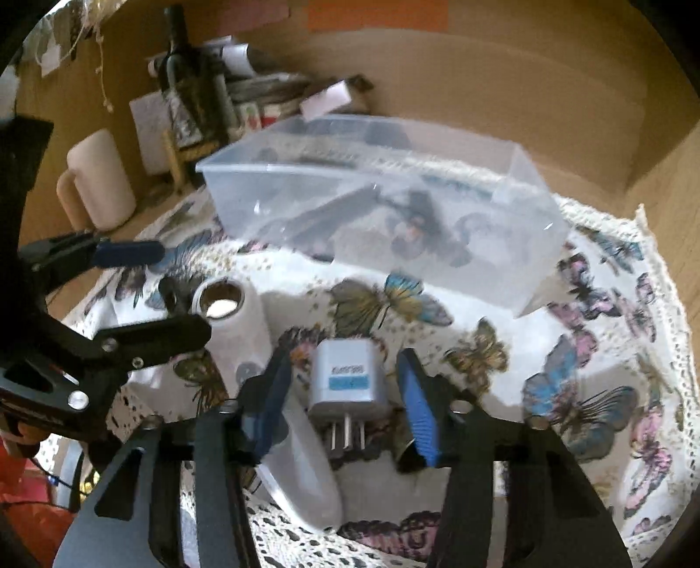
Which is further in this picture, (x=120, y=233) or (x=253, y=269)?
(x=120, y=233)

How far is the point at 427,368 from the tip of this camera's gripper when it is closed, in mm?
46

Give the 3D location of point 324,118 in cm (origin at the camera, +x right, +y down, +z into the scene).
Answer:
(-2.1, -19.2, 25.7)

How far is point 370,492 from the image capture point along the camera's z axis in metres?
0.096

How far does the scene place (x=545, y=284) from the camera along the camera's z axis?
171mm

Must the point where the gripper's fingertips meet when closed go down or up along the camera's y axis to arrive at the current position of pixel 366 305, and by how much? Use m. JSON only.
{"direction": "up", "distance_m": 0.027}

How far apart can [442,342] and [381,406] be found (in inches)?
2.58

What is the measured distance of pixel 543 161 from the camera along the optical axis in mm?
276

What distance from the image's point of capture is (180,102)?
8.90 inches

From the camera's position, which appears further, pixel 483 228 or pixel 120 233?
pixel 120 233

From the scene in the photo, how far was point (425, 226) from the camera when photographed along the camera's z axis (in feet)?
0.482

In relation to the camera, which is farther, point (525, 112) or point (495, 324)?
point (525, 112)

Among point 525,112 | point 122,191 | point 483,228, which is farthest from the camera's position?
point 122,191

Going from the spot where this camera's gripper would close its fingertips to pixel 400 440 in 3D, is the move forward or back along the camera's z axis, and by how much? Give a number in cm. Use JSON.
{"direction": "back", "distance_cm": 1.9}

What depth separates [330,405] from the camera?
98mm

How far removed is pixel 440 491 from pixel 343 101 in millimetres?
385

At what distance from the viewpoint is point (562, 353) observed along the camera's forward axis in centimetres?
13.2

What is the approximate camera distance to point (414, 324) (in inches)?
6.17

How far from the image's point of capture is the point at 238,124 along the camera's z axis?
31.1 cm

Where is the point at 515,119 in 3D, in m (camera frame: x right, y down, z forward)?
(0.235, -0.232, 0.258)

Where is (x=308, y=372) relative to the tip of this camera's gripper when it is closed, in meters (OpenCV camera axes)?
(-0.020, 0.008, 0.012)

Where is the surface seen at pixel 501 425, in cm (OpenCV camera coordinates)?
(5.0, 4.3, 6.6)

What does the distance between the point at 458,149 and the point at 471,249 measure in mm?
171

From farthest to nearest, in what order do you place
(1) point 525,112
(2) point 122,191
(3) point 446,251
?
(2) point 122,191, (1) point 525,112, (3) point 446,251

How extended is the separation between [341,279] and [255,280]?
0.062 m

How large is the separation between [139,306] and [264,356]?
139 millimetres

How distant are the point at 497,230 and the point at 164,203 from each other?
0.409 m
